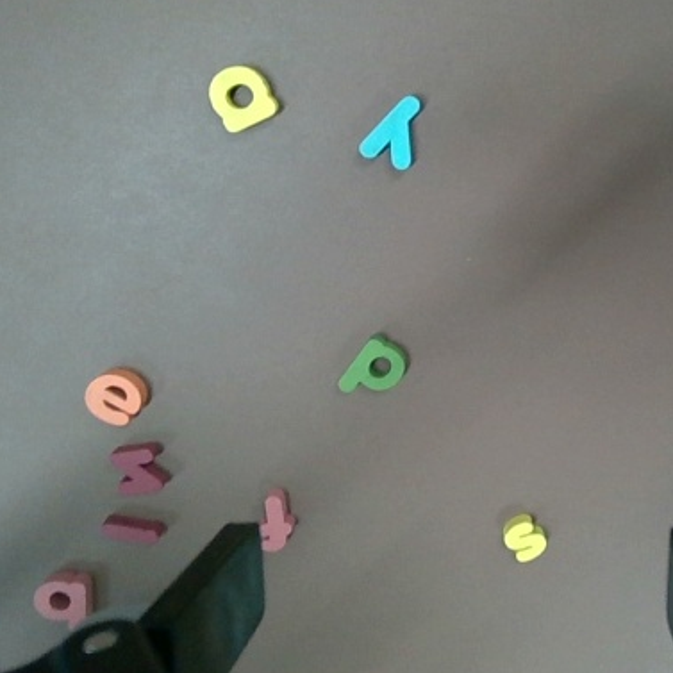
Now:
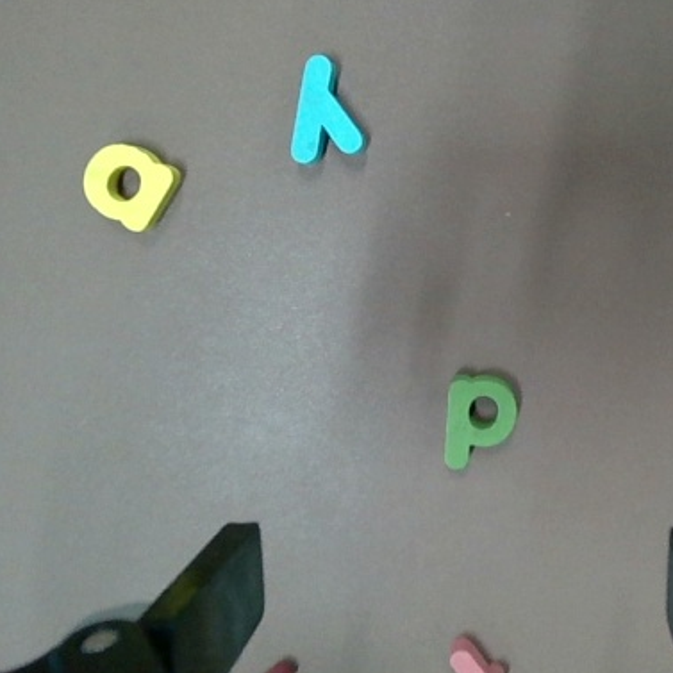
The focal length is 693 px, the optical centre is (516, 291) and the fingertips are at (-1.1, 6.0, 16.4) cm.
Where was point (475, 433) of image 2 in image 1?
[367, 377]
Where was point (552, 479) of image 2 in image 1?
[396, 428]
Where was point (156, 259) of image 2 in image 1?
[230, 153]
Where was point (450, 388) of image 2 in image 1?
[369, 341]
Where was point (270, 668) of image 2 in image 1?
[145, 443]
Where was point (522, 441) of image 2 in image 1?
[392, 396]
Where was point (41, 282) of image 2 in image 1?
[143, 124]
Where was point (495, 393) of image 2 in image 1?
[394, 360]
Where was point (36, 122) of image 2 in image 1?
[201, 19]
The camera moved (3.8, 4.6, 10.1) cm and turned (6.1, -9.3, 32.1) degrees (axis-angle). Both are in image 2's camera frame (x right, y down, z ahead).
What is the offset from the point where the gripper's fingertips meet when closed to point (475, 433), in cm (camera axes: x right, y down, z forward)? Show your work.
Same point in image 1: (367, 377)
Lens distortion: small
With the camera's turn undone = (367, 377) rotated by (-6.1, 9.3, -32.1) degrees = (563, 484)
Shift in x = 563 − 475 = 88 px
Pixels from centre = 563 − 516 = 47 px
Depth = (focal length × move right − pixels from centre × move ahead) / shift = (693 × 3.8 − 47 × 10.1) / 88 = (2633.4 − 474.7) / 88 = 2158.7 / 88 = 24.5 cm
Right of the camera = (x − centre x) × depth / focal length = (475 − 516) × 24.5 / 693 = -1.4 cm
Down from the camera = (y − centre y) × depth / focal length = (433 − 291) × 24.5 / 693 = 5.0 cm
From the fingertips = (right, down, depth) − fingertips = (-1.4, 5.0, 24.5) − (-1.1, 6.0, 16.4) = (-0.3, -1.0, 8.1) cm
Between the fingers? no
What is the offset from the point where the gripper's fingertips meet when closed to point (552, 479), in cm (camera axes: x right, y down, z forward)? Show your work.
Same point in image 1: (396, 428)
Lens distortion: small
With the camera's turn undone = (396, 428) rotated by (-6.1, 9.3, -32.1) degrees = (616, 515)
Shift in x = 616 − 552 = 64 px
Pixels from centre = 616 − 516 = 100 px
Depth = (focal length × move right − pixels from centre × move ahead) / shift = (693 × 3.8 − 100 × 10.1) / 64 = (2633.4 − 1010) / 64 = 1623.4 / 64 = 25.4 cm
Right of the camera = (x − centre x) × depth / focal length = (552 − 516) × 25.4 / 693 = 1.3 cm
Down from the camera = (y − centre y) × depth / focal length = (479 − 291) × 25.4 / 693 = 6.9 cm
From the fingertips = (right, down, depth) − fingertips = (1.3, 6.9, 25.4) − (-1.1, 6.0, 16.4) = (2.4, 0.9, 9.0) cm
Between the fingers? no
